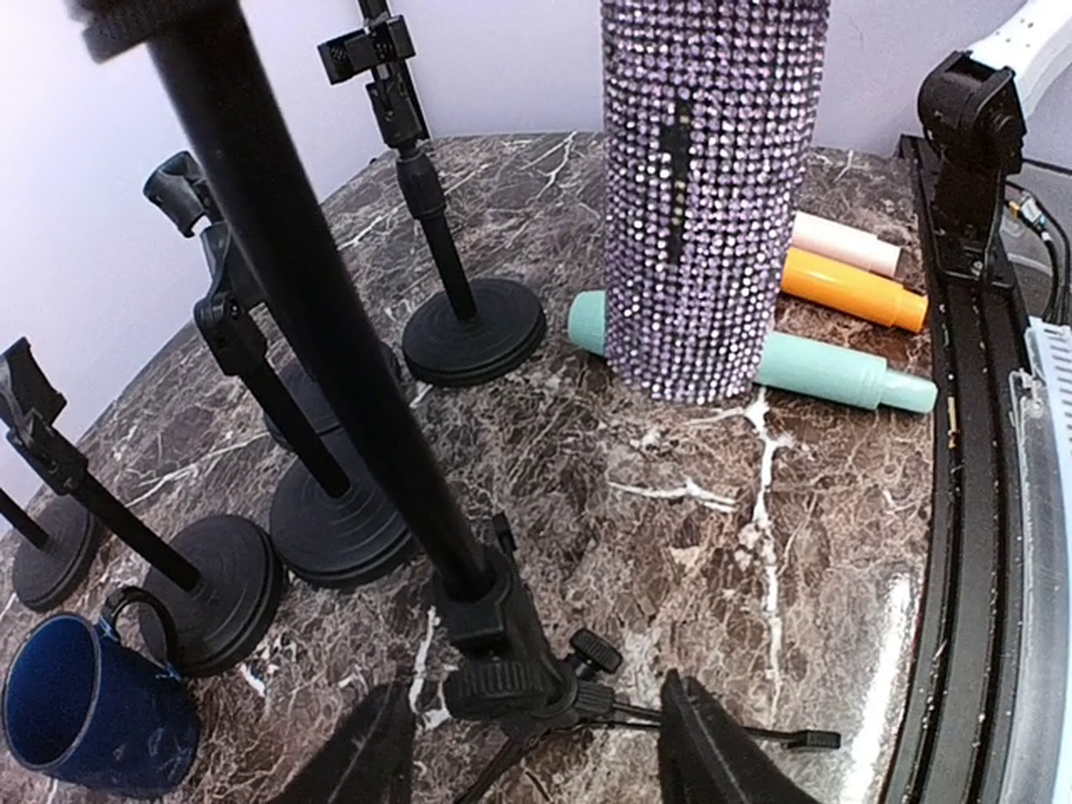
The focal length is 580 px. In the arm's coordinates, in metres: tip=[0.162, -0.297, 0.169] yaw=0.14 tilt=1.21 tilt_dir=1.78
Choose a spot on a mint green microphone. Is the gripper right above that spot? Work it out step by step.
Mint green microphone: pixel (806, 367)
Going straight down, the gripper lands at: (609, 792)
Error right in the picture ≈ 0.138 m
Error up in the picture ≈ 0.201 m
Picture right, in the arm's axes = (cos(yaw), sin(yaw)) = (cos(0.14), sin(0.14)) = (0.990, 0.140)
Picture up, in the arm's axes = (-sin(yaw), cos(yaw)) = (-0.140, 0.990)
Move = error right × picture right + error up × picture up = 0.138 × (0.990, 0.140) + 0.201 × (-0.140, 0.990) = (0.108, 0.218) m
New position = tip + move = (0.162, -0.297) + (0.108, 0.218) = (0.270, -0.079) m
Length of the move = √(0.108² + 0.218²) = 0.243 m
Lined up (within 0.02 m)? 0.243 ≥ 0.02, so no
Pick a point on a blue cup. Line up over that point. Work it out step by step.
Blue cup: pixel (97, 719)
Going straight down, the gripper lands at: (609, 792)
Error right in the picture ≈ -0.216 m
Error up in the picture ≈ 0.002 m
Picture right, in the arm's axes = (cos(yaw), sin(yaw)) = (cos(0.14), sin(0.14)) = (0.990, 0.140)
Picture up, in the arm's axes = (-sin(yaw), cos(yaw)) = (-0.140, 0.990)
Move = error right × picture right + error up × picture up = -0.216 × (0.990, 0.140) + 0.002 × (-0.140, 0.990) = (-0.214, -0.028) m
New position = tip + move = (0.162, -0.297) + (-0.214, -0.028) = (-0.052, -0.325) m
Length of the move = √((-0.214)² + (-0.028)²) = 0.216 m
Lined up before the move (within 0.02 m)? 0.216 ≥ 0.02, so no
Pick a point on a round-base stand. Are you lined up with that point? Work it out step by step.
Round-base stand: pixel (453, 352)
Going straight down, the gripper lands at: (609, 792)
Error right in the picture ≈ -0.079 m
Error up in the picture ≈ 0.278 m
Picture right, in the arm's axes = (cos(yaw), sin(yaw)) = (cos(0.14), sin(0.14)) = (0.990, 0.140)
Picture up, in the arm's axes = (-sin(yaw), cos(yaw)) = (-0.140, 0.990)
Move = error right × picture right + error up × picture up = -0.079 × (0.990, 0.140) + 0.278 × (-0.140, 0.990) = (-0.117, 0.264) m
New position = tip + move = (0.162, -0.297) + (-0.117, 0.264) = (0.045, -0.033) m
Length of the move = √((-0.117)² + 0.264²) = 0.289 m
Lined up (within 0.02 m)? 0.289 ≥ 0.02, so no
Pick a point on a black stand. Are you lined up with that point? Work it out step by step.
Black stand: pixel (478, 327)
Going straight down, the gripper lands at: (609, 792)
Error right in the picture ≈ -0.061 m
Error up in the picture ≈ 0.296 m
Picture right, in the arm's axes = (cos(yaw), sin(yaw)) = (cos(0.14), sin(0.14)) = (0.990, 0.140)
Picture up, in the arm's axes = (-sin(yaw), cos(yaw)) = (-0.140, 0.990)
Move = error right × picture right + error up × picture up = -0.061 × (0.990, 0.140) + 0.296 × (-0.140, 0.990) = (-0.102, 0.284) m
New position = tip + move = (0.162, -0.297) + (-0.102, 0.284) = (0.060, -0.013) m
Length of the move = √((-0.102)² + 0.284²) = 0.302 m
Lined up (within 0.02 m)? 0.302 ≥ 0.02, so no
